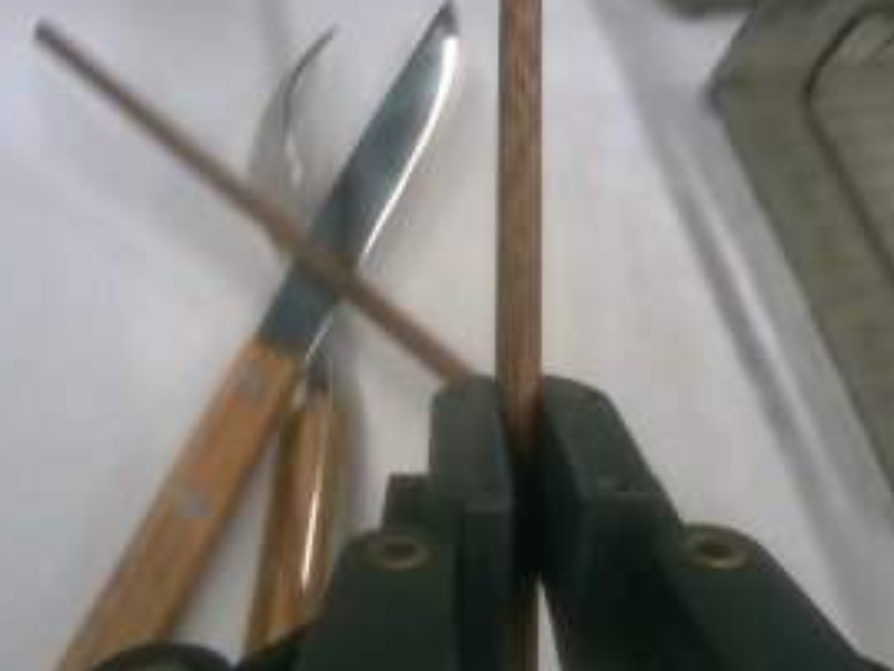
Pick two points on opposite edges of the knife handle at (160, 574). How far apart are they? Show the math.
Real size ≈ 1.4 cm
Edge pixels: (125, 554), (188, 591)
Size in the image = √((188 − 125)² + (591 − 554)²) = 73 px
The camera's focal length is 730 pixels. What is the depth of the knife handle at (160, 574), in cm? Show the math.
Depth = focal length × real size / size in the image = 730 × 1.4 / 73 = 14.0 cm
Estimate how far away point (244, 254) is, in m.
0.177
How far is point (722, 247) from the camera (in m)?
0.202
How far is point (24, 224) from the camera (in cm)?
17.1
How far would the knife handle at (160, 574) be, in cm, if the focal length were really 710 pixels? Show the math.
Depth = focal length × real size / size in the image = 710 × 1.4 / 73 = 13.6 cm
